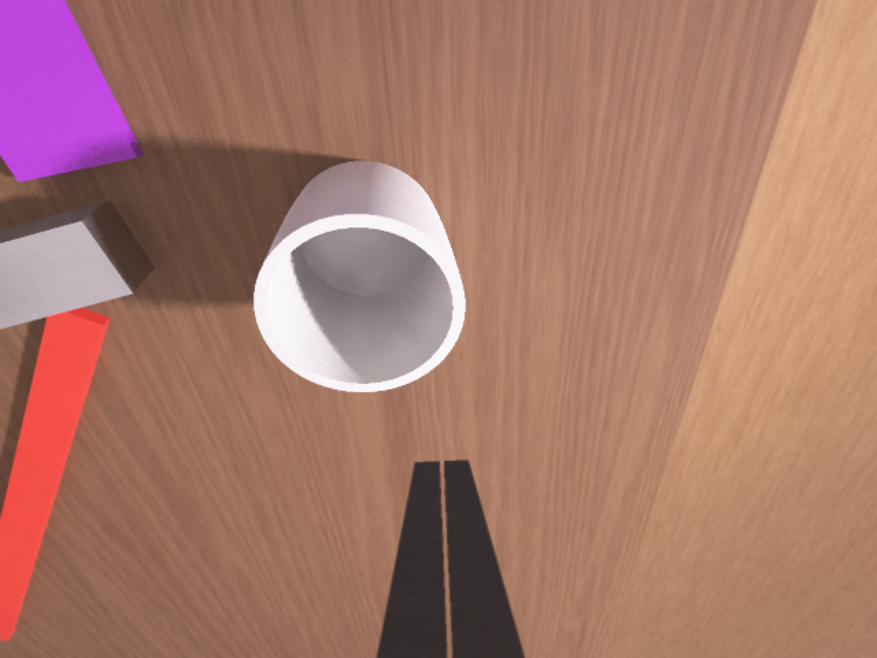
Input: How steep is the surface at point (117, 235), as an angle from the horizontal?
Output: ~90 degrees
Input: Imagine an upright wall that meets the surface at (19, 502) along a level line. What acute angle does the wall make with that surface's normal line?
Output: ~0 degrees
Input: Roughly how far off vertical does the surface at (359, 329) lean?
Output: ~2 degrees
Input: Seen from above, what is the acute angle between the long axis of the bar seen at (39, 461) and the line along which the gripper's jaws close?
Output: ~56 degrees
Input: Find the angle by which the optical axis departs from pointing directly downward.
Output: ~35 degrees
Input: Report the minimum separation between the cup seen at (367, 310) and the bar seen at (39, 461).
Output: ~3 inches
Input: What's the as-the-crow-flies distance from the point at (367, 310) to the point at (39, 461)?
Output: ~6 inches
